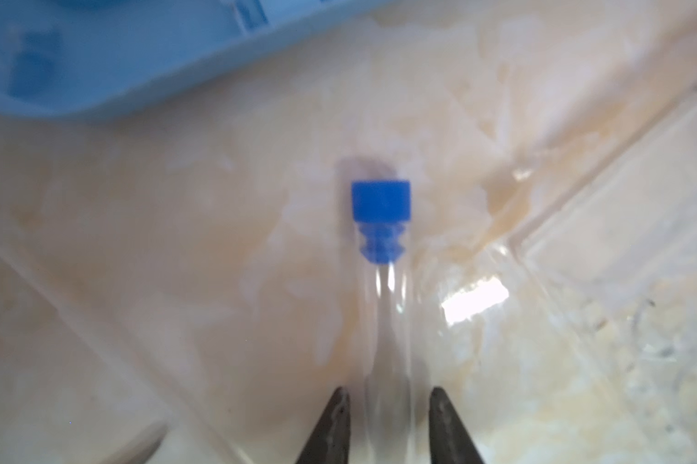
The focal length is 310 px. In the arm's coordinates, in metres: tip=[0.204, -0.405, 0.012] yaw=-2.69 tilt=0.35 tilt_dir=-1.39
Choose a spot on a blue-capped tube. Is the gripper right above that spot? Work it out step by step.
Blue-capped tube: pixel (387, 303)
Spot straight below the gripper: (384, 398)
Gap right in the image: about 0.001 m
Gap up in the image: about 0.030 m
Image right, in the arm's axes = (cos(yaw), sin(yaw)) = (cos(-2.69), sin(-2.69)) = (-0.900, -0.436)
Image up, in the arm's axes = (-sin(yaw), cos(yaw)) = (0.436, -0.900)
Move = gap right * image right + gap up * image up = 0.001 * (-0.900, -0.436) + 0.030 * (0.436, -0.900) = (0.012, -0.027) m
Target = tip + move = (0.204, -0.405) + (0.012, -0.027) = (0.216, -0.432) m
Length of the move = sqrt(0.012^2 + (-0.027)^2) = 0.030 m
Lined up (within 0.02 m)? 0.030 >= 0.02, so no
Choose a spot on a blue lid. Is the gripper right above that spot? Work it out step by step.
Blue lid: pixel (102, 26)
Spot straight below the gripper: (384, 398)
Gap right in the image: about -0.068 m
Gap up in the image: about 0.098 m
Image right, in the arm's axes = (cos(yaw), sin(yaw)) = (cos(-2.69), sin(-2.69)) = (-0.900, -0.436)
Image up, in the arm's axes = (-sin(yaw), cos(yaw)) = (0.436, -0.900)
Move = gap right * image right + gap up * image up = -0.068 * (-0.900, -0.436) + 0.098 * (0.436, -0.900) = (0.104, -0.059) m
Target = tip + move = (0.204, -0.405) + (0.104, -0.059) = (0.308, -0.464) m
Length of the move = sqrt(0.104^2 + (-0.059)^2) = 0.120 m
Lined up (within 0.02 m)? 0.120 >= 0.02, so no
